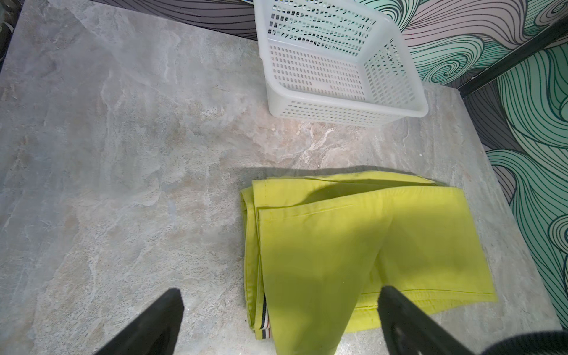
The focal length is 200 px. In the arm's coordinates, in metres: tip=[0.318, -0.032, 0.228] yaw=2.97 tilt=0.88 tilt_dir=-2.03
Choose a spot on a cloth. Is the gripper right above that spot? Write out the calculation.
Cloth: at (344, 234)
Going straight down, the gripper lands at: (232, 271)
Error right in the image ≈ 0.175 m
Error up in the image ≈ 0.051 m
Image right, in the arm's axes = (cos(yaw), sin(yaw)) = (cos(2.97), sin(2.97)) = (-0.985, 0.171)
Image up, in the arm's axes = (-sin(yaw), cos(yaw)) = (-0.171, -0.985)
Move = error right × image right + error up × image up = 0.175 × (-0.985, 0.171) + 0.051 × (-0.171, -0.985) = (-0.181, -0.020) m
Goal = tip + move = (0.318, -0.032) + (-0.181, -0.020) = (0.137, -0.052) m
Distance to move = √((-0.181)² + (-0.020)²) = 0.182 m
Lined up (within 0.02 m)? 0.182 ≥ 0.02, so no
